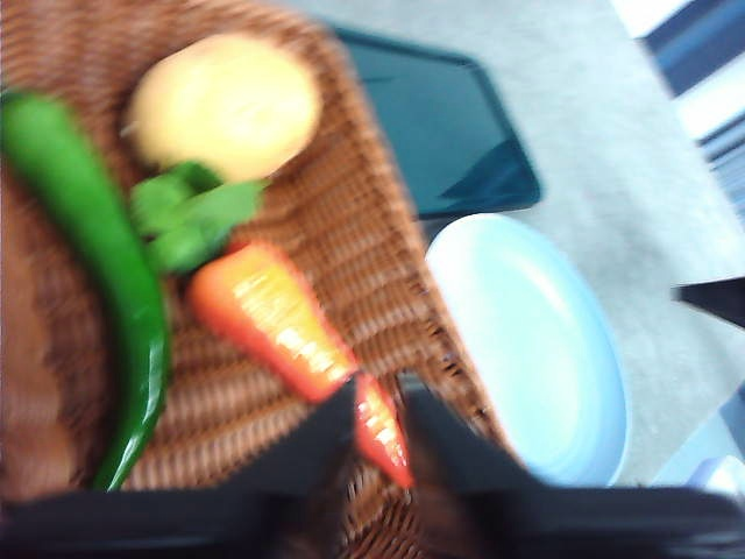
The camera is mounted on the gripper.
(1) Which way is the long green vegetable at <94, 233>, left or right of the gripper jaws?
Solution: Left
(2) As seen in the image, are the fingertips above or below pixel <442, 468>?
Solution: Above
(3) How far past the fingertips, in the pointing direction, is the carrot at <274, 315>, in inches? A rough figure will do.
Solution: 4 in
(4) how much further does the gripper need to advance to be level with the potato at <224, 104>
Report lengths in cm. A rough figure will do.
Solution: 13 cm
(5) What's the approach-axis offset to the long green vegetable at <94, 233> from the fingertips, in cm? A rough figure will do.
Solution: 9 cm
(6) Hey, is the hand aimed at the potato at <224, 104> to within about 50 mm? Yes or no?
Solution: No
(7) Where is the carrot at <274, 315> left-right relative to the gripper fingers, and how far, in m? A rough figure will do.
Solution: 0.05 m left
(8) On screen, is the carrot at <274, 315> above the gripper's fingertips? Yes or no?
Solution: Yes
